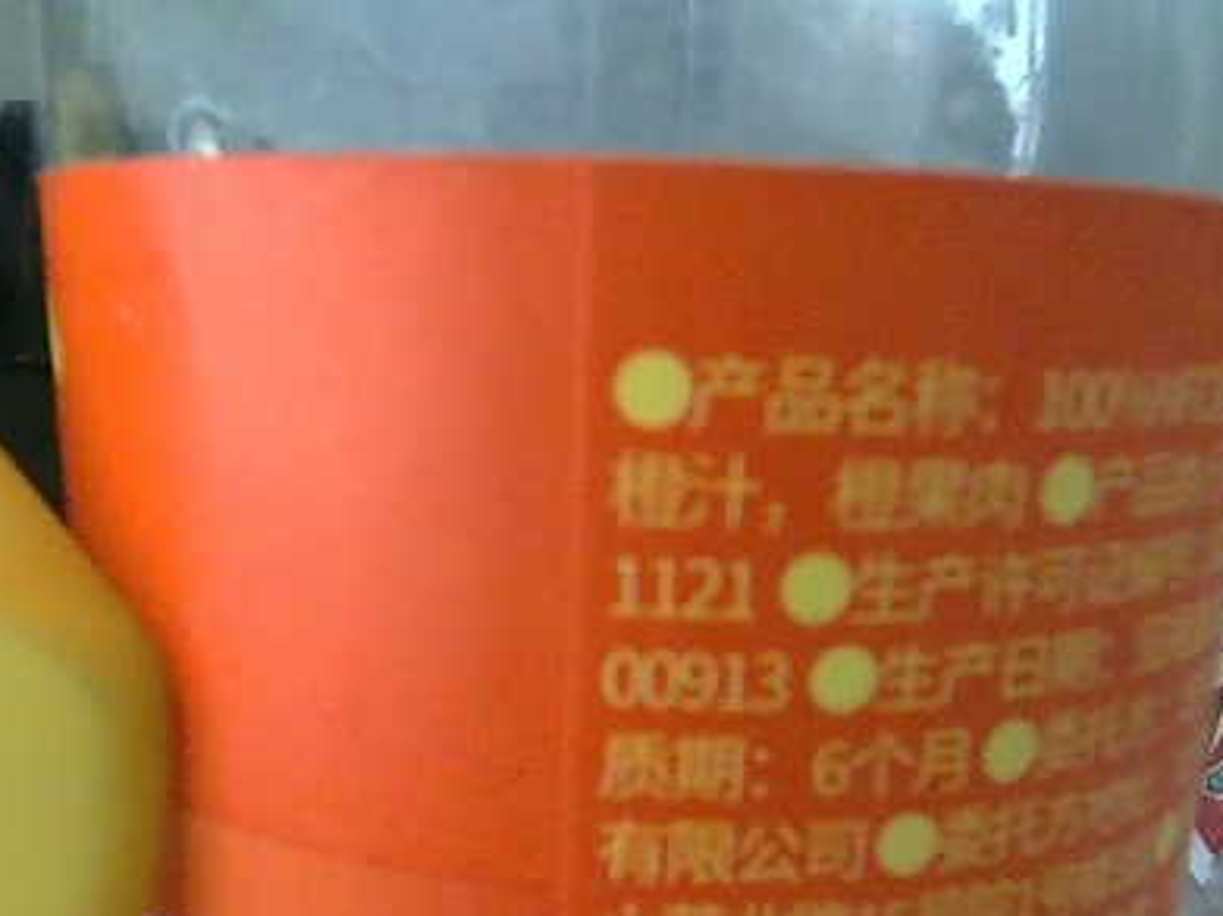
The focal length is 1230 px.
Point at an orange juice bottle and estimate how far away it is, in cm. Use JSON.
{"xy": [666, 305], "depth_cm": 3.9}
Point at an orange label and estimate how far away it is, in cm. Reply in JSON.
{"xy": [713, 556], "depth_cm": 4.2}
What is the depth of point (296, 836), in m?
0.045
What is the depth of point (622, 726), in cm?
4.3
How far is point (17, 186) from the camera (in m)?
0.116
